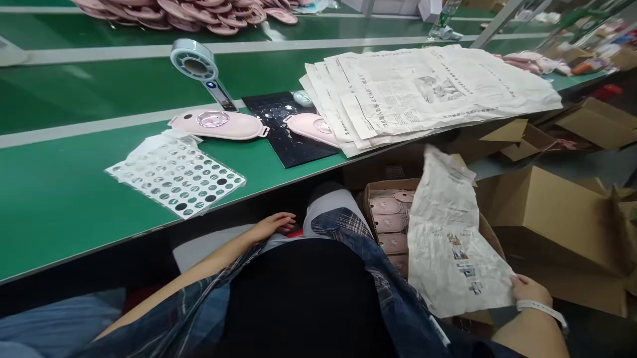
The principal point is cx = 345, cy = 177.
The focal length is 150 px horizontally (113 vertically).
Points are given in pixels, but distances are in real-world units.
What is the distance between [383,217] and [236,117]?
66.2 cm

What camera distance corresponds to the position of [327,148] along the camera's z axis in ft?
1.21

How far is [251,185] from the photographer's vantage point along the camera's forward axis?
312 mm

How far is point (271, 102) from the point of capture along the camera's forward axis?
15.99 inches

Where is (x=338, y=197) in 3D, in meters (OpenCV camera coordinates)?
(-0.023, 0.087, 0.514)

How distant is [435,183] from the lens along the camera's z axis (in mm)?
459

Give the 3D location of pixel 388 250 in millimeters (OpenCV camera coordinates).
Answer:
(167, 377, 608)

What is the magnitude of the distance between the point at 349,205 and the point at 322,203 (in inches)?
3.43

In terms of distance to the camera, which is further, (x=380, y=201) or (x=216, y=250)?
(x=380, y=201)

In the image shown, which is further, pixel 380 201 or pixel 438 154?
pixel 380 201

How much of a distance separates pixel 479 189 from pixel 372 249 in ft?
4.46

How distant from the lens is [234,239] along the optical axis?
350 mm

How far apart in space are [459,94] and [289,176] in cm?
48.6

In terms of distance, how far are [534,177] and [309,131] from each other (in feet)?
4.38

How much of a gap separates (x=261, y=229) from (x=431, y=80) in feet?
2.18

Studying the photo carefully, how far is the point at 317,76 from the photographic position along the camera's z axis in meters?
0.42

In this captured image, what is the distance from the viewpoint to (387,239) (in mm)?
638

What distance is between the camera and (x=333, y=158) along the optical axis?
0.37m

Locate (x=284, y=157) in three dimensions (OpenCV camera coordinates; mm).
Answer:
(-136, -59, 346)

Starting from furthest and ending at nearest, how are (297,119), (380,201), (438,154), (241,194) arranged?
(380,201)
(438,154)
(297,119)
(241,194)

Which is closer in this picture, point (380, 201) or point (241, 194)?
point (241, 194)

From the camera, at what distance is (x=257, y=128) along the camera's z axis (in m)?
0.35

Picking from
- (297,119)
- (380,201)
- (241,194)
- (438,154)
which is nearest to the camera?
(241,194)
